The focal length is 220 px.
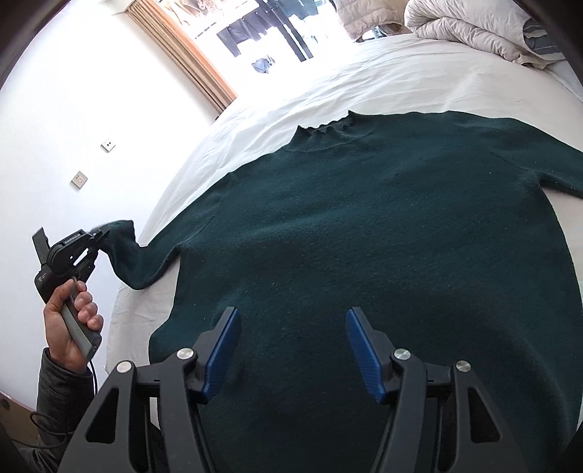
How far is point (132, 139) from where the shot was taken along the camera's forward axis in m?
1.001

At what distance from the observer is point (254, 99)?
74.4 cm

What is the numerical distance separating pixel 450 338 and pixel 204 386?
0.143 m

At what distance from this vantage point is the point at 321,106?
415mm

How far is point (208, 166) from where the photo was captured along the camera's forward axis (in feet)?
1.661

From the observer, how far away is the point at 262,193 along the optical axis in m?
0.299

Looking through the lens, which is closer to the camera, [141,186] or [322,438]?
[322,438]

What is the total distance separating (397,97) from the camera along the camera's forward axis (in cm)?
31.4

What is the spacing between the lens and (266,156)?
352mm

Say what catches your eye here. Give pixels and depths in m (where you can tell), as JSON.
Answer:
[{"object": "sleeve", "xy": [134, 254], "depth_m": 0.326}, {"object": "dark green sweater", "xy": [364, 226], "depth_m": 0.188}, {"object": "rumpled pale duvet", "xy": [470, 28]}, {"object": "white bed", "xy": [383, 80], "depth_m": 0.380}]

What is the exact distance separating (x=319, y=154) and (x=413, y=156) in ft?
0.417

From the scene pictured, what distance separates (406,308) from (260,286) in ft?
0.433

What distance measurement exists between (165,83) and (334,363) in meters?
2.122

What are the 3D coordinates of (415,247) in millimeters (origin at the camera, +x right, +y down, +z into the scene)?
(95, -2, 158)

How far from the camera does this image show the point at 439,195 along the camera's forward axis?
0.559 ft

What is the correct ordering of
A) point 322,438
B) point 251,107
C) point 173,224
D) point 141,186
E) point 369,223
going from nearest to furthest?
point 322,438
point 369,223
point 173,224
point 251,107
point 141,186

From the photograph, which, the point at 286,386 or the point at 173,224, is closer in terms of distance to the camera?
the point at 286,386

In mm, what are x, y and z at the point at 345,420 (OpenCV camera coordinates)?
(34, 114, 115)
